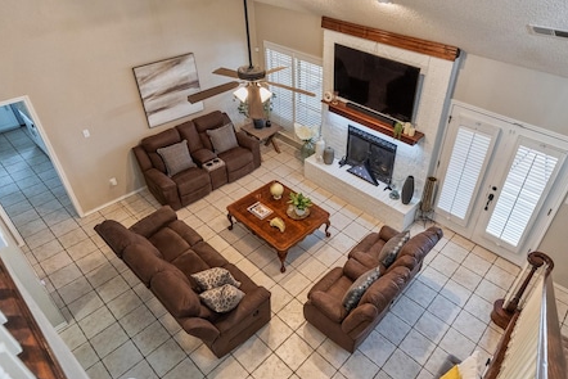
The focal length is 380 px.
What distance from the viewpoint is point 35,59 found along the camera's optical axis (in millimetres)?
5092

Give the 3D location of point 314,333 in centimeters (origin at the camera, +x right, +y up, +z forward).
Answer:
(37, -168, 449)

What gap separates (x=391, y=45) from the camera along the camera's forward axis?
495 cm

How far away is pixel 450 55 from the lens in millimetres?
4402

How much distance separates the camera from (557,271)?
4.71 meters

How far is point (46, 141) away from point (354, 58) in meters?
4.52

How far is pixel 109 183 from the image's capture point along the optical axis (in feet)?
21.1

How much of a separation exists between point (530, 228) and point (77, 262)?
6147 millimetres

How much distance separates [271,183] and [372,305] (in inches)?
107

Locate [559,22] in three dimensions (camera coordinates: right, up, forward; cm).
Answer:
(205, 124, 257)

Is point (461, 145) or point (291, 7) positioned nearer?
point (461, 145)

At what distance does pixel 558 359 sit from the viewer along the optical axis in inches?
54.1

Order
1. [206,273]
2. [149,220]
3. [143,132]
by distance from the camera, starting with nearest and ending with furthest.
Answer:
[206,273]
[149,220]
[143,132]

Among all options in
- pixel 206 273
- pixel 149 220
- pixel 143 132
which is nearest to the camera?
pixel 206 273

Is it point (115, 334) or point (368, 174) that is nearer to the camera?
point (115, 334)

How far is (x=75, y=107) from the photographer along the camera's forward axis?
18.5 ft

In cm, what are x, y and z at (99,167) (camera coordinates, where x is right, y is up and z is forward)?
(-285, 36, 624)

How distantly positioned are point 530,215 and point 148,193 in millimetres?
5939

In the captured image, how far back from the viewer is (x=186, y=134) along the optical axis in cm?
671

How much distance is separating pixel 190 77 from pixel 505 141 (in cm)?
504

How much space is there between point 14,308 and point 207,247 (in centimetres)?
373

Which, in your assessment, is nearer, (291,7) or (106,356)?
(106,356)

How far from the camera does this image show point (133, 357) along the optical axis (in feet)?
14.5
